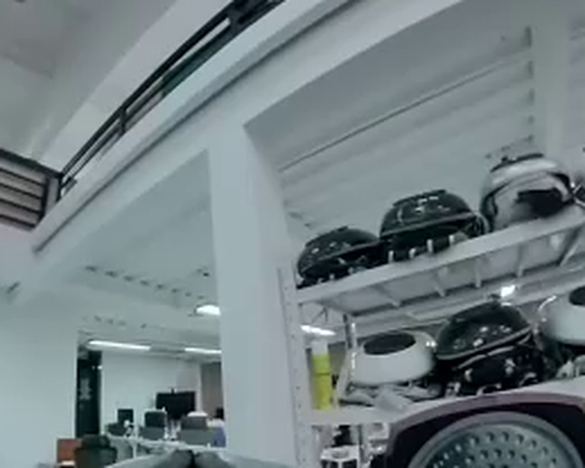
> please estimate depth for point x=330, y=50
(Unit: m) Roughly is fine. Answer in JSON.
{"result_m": 1.38}
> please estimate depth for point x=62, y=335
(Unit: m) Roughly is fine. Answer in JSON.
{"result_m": 3.65}
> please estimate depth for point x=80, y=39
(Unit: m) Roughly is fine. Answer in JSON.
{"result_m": 3.87}
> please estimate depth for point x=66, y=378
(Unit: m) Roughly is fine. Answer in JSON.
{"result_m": 3.48}
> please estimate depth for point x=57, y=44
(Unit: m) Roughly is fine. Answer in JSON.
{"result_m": 3.90}
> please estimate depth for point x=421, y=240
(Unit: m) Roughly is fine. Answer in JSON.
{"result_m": 1.05}
